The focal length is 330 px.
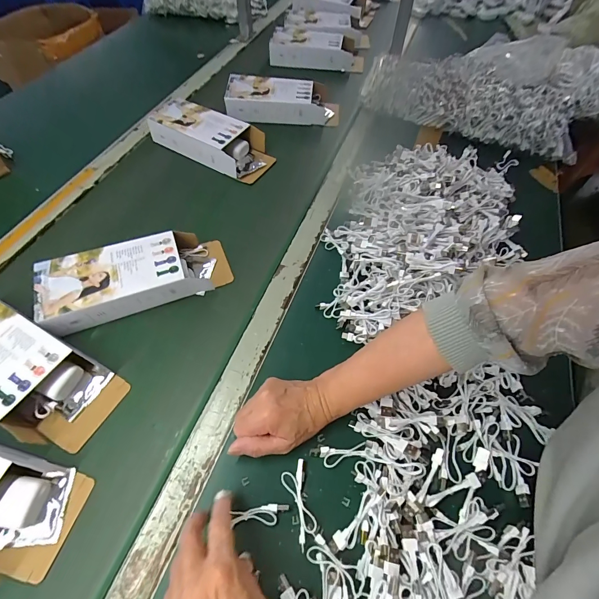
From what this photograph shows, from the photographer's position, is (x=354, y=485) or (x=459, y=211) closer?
(x=354, y=485)

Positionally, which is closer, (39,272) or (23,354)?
(23,354)

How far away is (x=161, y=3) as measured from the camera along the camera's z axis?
1.02 m

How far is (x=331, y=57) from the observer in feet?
2.73

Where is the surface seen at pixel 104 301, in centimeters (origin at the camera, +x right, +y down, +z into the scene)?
(-25.9, 0.3, 43.2)

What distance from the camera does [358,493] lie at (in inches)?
13.99

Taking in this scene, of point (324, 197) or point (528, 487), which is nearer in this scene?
point (528, 487)

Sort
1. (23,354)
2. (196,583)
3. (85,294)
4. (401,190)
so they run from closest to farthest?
(196,583), (23,354), (85,294), (401,190)

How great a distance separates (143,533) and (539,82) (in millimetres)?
1047

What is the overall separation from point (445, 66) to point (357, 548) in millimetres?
832

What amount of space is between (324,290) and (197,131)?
412 mm

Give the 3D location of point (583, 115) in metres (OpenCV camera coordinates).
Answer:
(0.643, -0.416, 0.736)

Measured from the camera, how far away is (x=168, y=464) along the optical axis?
1.219 ft

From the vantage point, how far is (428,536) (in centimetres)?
32.5

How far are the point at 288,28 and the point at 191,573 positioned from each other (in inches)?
45.18

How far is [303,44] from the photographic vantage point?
2.710 ft

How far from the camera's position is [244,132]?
2.100ft

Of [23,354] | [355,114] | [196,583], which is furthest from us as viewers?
[355,114]

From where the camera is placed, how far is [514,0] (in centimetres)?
105.0

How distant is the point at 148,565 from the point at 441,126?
0.88 metres

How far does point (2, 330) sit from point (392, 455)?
0.49m

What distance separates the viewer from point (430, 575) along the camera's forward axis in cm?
30.8

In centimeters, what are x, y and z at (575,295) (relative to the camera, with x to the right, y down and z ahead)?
(18.5, -0.3, 21.8)
